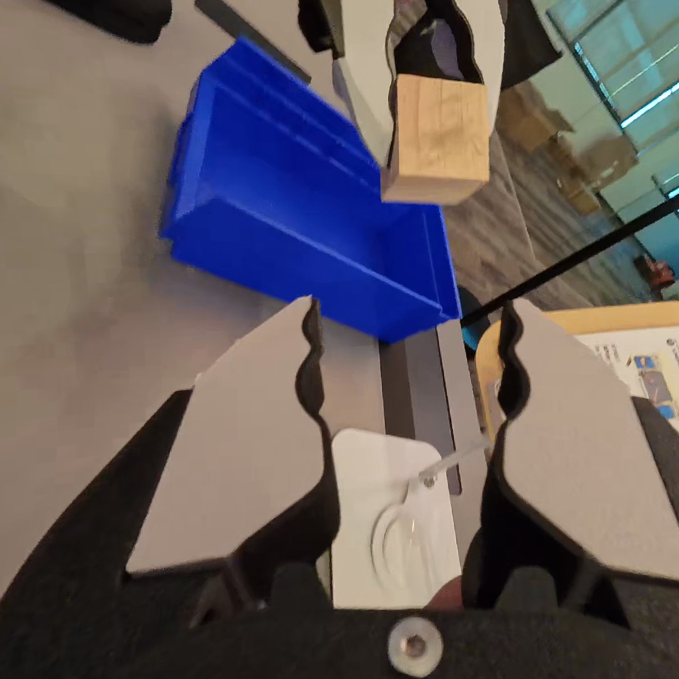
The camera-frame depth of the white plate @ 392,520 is 16.8 inches.
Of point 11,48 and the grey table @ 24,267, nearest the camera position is the grey table @ 24,267.
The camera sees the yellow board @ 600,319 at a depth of 14.2 inches.
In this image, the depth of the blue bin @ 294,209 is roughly 21.5 inches.
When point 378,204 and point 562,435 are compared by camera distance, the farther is point 378,204.
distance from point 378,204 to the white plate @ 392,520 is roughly 15.7 inches
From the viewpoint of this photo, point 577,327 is 14.2 inches away.
